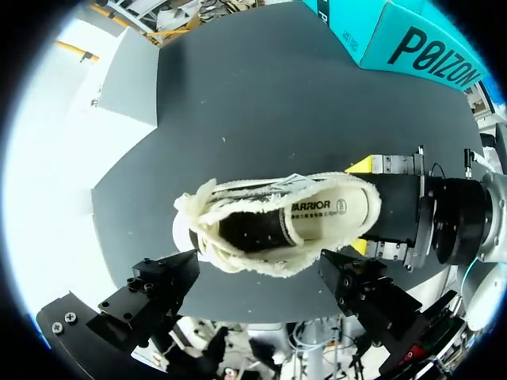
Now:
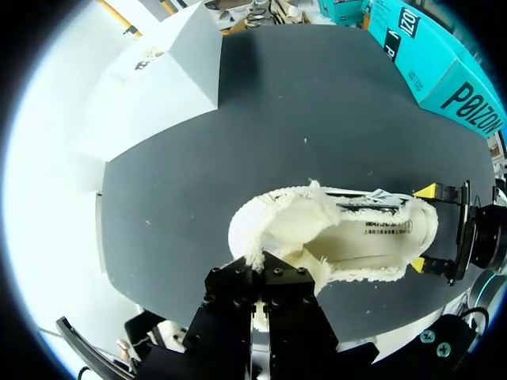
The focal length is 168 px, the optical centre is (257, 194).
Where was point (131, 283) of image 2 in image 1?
hidden
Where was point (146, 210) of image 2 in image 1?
[127, 223]
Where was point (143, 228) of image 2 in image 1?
[128, 238]
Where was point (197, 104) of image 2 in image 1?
[139, 128]
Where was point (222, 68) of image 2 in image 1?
[158, 84]
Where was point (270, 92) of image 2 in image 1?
[195, 98]
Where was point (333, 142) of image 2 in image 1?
[251, 132]
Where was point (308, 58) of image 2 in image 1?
[229, 51]
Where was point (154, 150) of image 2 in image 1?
[122, 172]
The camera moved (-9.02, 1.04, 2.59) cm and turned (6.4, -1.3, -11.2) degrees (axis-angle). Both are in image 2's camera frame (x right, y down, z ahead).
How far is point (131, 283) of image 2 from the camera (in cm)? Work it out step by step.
Match in image 1: hidden, so can't triangulate
Depth by eye ~ 26.9 cm
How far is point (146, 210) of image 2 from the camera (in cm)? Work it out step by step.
Match in image 1: (127, 223)
Lens distortion: too large to triangulate
Depth by eye ~ 26.6 cm
